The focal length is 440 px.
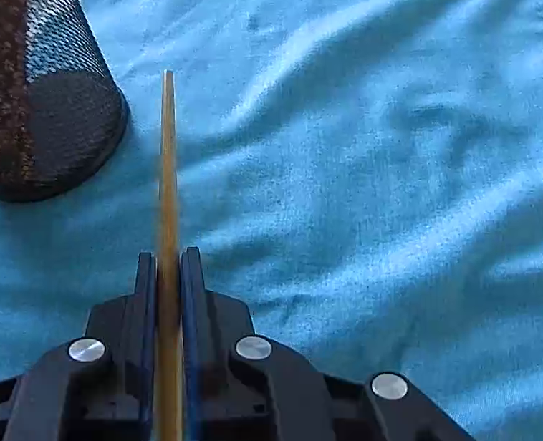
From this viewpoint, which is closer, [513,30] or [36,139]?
[36,139]

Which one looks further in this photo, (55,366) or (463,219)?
(463,219)

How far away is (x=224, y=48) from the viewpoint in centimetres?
21.1

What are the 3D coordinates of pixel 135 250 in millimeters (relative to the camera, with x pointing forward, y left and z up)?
(153, 49, -12)

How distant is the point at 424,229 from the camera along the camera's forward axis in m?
0.149

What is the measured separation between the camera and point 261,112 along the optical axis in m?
0.185

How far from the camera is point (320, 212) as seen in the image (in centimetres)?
15.7

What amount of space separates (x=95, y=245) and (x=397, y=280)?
0.355 ft

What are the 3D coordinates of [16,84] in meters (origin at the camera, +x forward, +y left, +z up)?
(0.127, 0.086, 0.046)

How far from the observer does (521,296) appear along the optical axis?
0.132 meters

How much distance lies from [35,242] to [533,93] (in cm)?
23.2

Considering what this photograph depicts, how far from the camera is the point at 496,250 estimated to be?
0.140 meters

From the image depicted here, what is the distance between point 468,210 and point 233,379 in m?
0.110

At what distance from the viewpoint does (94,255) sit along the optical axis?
0.153 metres

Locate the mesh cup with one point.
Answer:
(17,91)

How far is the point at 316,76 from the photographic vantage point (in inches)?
7.60

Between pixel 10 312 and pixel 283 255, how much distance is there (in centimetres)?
10.2

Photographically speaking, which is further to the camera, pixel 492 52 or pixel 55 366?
pixel 492 52
